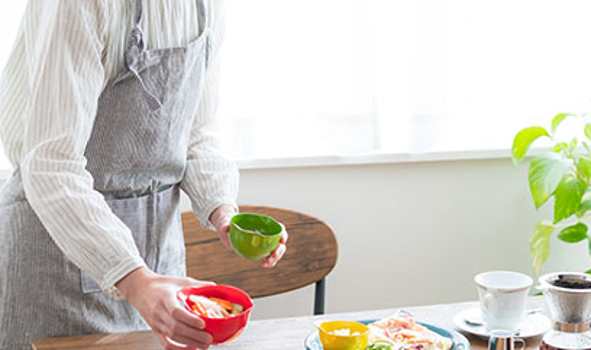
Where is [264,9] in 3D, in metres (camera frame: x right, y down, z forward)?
(-0.08, -0.42, 2.61)

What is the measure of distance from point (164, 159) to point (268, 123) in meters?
0.88

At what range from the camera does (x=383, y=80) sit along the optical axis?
2.73 m

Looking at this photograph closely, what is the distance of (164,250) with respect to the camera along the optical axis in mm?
1885

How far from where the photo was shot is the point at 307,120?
2698mm

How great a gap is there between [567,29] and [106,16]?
5.20 ft

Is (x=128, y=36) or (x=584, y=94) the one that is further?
(x=584, y=94)

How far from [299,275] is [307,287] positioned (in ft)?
0.77

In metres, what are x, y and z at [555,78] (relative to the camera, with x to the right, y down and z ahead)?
(0.72, -0.27, 2.84)

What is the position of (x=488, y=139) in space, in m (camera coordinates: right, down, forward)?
(0.53, -0.10, 2.85)

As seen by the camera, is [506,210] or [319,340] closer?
[319,340]

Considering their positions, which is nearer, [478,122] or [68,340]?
[68,340]

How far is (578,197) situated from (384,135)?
1.76 ft

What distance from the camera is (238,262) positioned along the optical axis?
253 centimetres

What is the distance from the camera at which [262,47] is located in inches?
103

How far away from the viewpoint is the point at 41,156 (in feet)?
5.21

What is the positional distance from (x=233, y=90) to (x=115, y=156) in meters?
0.91

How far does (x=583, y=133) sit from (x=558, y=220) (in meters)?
0.31

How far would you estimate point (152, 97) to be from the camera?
1750mm

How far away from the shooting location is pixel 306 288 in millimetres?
2815

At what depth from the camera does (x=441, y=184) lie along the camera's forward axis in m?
2.86
